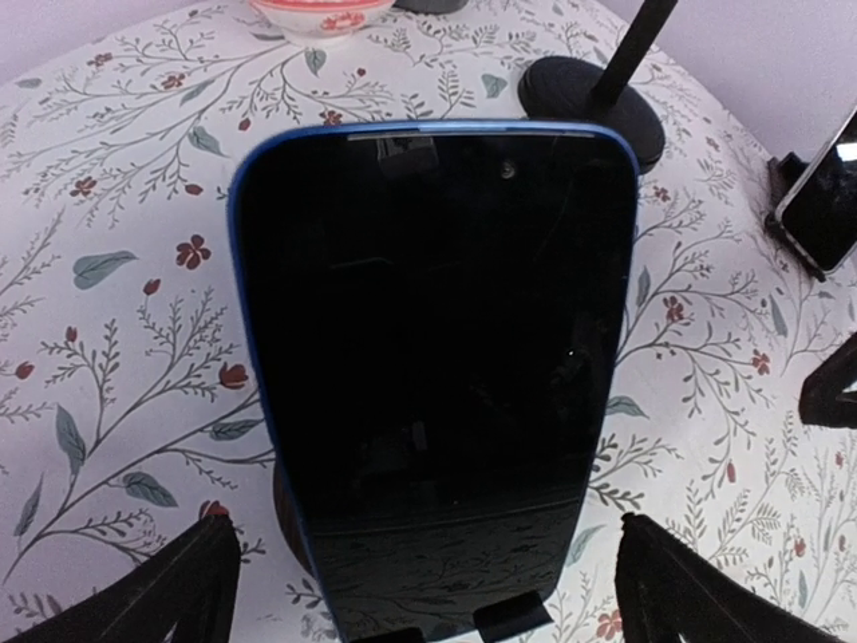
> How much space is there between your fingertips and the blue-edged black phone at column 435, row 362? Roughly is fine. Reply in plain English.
The blue-edged black phone at column 435, row 362 lies roughly 0.05 m from the fingertips.
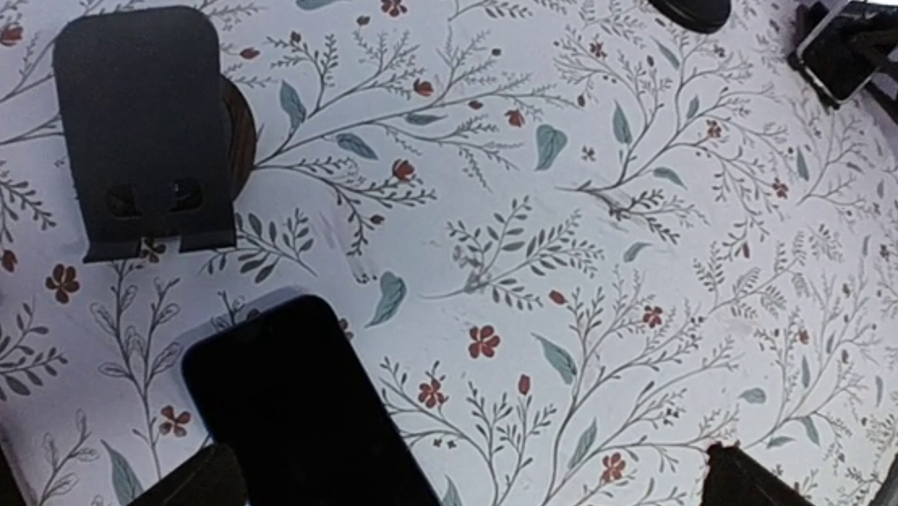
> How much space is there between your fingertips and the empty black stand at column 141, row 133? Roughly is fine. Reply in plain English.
The empty black stand at column 141, row 133 lies roughly 0.18 m from the fingertips.
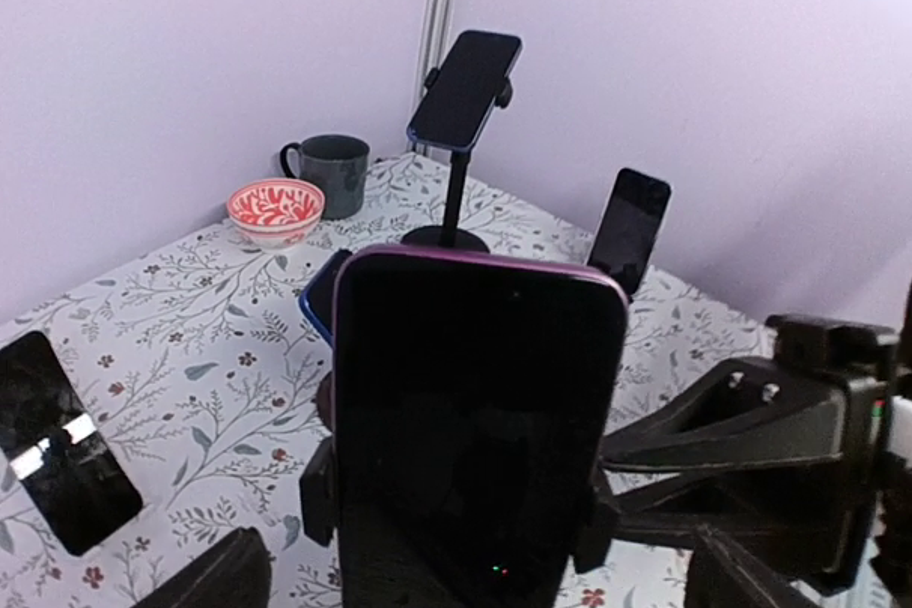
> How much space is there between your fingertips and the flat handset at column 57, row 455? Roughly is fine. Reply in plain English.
The flat handset at column 57, row 455 lies roughly 0.32 m from the fingertips.
